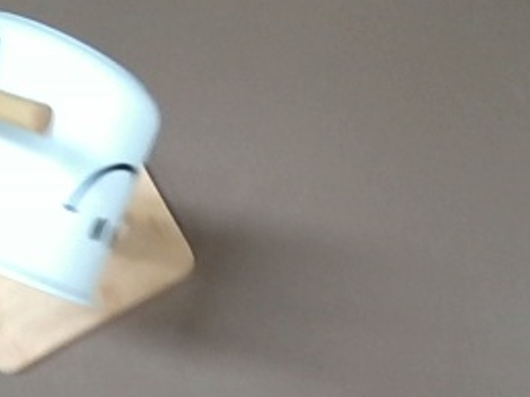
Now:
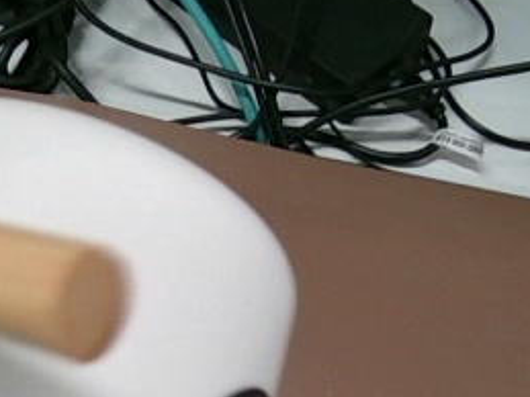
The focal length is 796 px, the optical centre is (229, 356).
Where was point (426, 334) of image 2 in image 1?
[337, 50]
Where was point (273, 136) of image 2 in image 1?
out of view
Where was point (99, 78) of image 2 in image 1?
out of view
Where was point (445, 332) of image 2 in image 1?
[352, 47]
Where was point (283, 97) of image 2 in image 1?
out of view
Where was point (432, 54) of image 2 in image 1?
out of view
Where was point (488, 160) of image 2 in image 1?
out of view
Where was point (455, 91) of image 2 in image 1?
out of view
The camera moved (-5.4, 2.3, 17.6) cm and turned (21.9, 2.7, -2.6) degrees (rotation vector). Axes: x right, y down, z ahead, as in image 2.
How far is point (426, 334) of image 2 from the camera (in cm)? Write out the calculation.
Same point in image 1: (337, 50)
Lens distortion: small
With the camera's turn undone = (337, 50) rotated by (-21.9, -2.7, 2.6) degrees = (299, 373)
Parallax in x = 299 − 426 = -127 px
Pixels from centre = 299 − 229 = 70 px
Depth = (focal length × move right − pixels from centre × move ahead) / parallax = (796 × (-5.4) − 70 × 17.6) / (-127) = (-4298.4 − 1232) / (-127) = -5530.4 / (-127) = 43.5 cm
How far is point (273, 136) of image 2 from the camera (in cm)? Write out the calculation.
Same point in image 1: out of view, so can't triangulate
Depth by eye ≈ 48.1 cm
